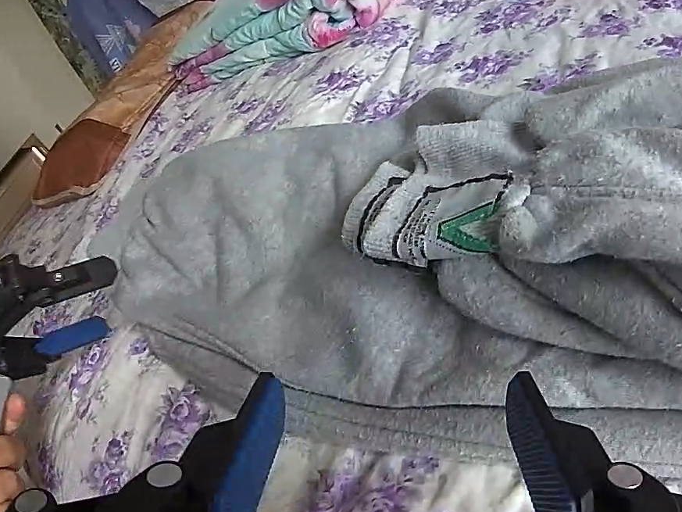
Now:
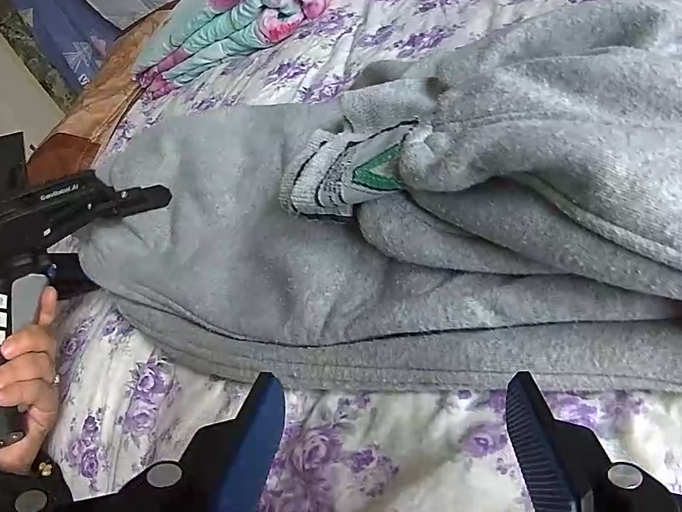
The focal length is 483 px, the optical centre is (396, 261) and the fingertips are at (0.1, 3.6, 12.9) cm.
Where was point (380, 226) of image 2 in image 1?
[463, 286]
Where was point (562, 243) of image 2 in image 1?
[675, 341]
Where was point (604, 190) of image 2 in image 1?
out of view
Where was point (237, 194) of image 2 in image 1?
[285, 222]
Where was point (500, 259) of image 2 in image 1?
[597, 340]
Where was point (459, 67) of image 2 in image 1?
[554, 119]
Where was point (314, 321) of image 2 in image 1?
[384, 381]
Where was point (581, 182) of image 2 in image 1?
out of view
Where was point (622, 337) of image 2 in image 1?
out of view
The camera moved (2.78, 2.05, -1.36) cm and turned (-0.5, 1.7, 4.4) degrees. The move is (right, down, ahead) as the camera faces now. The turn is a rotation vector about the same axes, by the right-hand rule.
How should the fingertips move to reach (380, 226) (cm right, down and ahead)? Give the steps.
Match in image 1: (463, 286)
Lens distortion: small
Corrected for the turn = (463, 286) rotated by (0.5, -1.7, -4.4) degrees = (450, 277)
Disparity in x = 450 - 380 = 70 px
Pixels from centre = 450 - 396 = 54 px
Depth = (focal length * move right - pixels from centre * move ahead) / disparity = (483 * 2.78 - 54 * (-1.36)) / 70 = (1342.74 - (-73.44)) / 70 = 1416.18 / 70 = 20.2 cm
Right of the camera = (x - centre x) * depth / focal length = (380 - 396) * 20.2 / 483 = -0.7 cm
Down from the camera = (y - centre y) * depth / focal length = (226 - 261) * 20.2 / 483 = -1.5 cm
Offset = (right, down, depth) - fingertips = (-0.7, -1.5, 20.2) - (0.1, 3.6, 12.9) = (-0.8, -5.1, 7.3) cm
Would the fingertips close on that exact spot? no
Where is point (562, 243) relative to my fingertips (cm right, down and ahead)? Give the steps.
Match in image 1: (675, 341)
Lens distortion: too large to triangulate
Depth by eye ≈ 13.4 cm
Right of the camera ≈ 4.8 cm
Down from the camera ≈ -0.5 cm
Offset = (right, down, depth) - fingertips = (4.8, -0.5, 13.4) - (0.1, 3.6, 12.9) = (4.7, -4.1, 0.5) cm
Would the fingertips close on that exact spot? no
